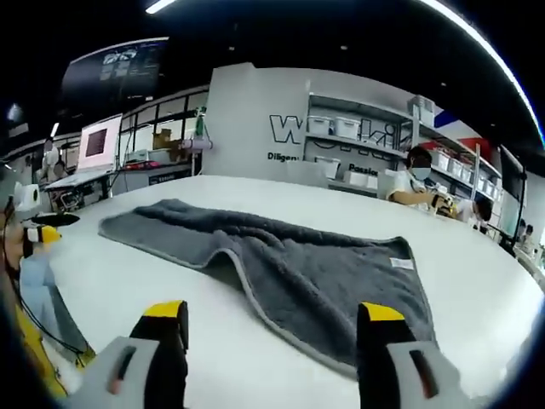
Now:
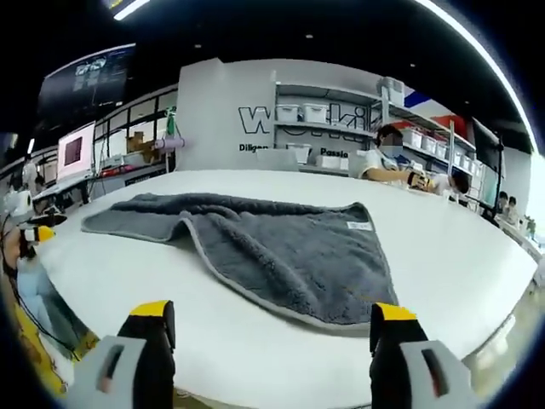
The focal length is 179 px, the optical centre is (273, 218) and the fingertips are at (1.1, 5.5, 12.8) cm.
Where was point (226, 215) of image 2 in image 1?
[269, 241]
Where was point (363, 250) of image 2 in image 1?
[408, 293]
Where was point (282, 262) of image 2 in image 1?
[336, 308]
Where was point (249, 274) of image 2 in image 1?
[303, 323]
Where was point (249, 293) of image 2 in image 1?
[305, 346]
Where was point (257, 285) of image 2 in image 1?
[314, 338]
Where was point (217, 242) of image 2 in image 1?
[262, 277]
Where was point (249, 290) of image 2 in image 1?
[306, 343]
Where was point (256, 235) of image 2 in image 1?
[305, 271]
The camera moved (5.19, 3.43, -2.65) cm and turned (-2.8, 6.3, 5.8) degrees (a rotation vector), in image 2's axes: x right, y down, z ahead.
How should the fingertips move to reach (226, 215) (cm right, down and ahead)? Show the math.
Match in image 1: (269, 241)
Lens distortion: small
Corrected for the turn = (269, 241) rotated by (2.8, -6.3, -5.8) degrees = (251, 234)
Shift in x = 251 - 226 = 25 px
Pixels from centre = 251 - 273 = -22 px
Depth = (focal length * move right - pixels from centre * move ahead) / shift = (179 * 5.19 - (-22) * (-2.65)) / 25 = (929.01 - 58.3) / 25 = 870.71 / 25 = 34.8 cm
Right of the camera ~ -9.3 cm
Down from the camera ~ -0.6 cm
From the fingertips = (right, down, depth) - fingertips = (-9.3, -0.6, 34.8) - (1.1, 5.5, 12.8) = (-10.4, -6.1, 22.0) cm
Between the fingers? no
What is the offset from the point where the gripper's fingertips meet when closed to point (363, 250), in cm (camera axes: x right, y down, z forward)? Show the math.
Match in image 1: (408, 293)
Lens distortion: too large to triangulate
Depth by eye ~ 24.8 cm
Right of the camera ~ 13.8 cm
Down from the camera ~ 4.9 cm
From the fingertips = (right, down, depth) - fingertips = (13.8, 4.9, 24.8) - (1.1, 5.5, 12.8) = (12.7, -0.6, 12.0) cm
Between the fingers? no
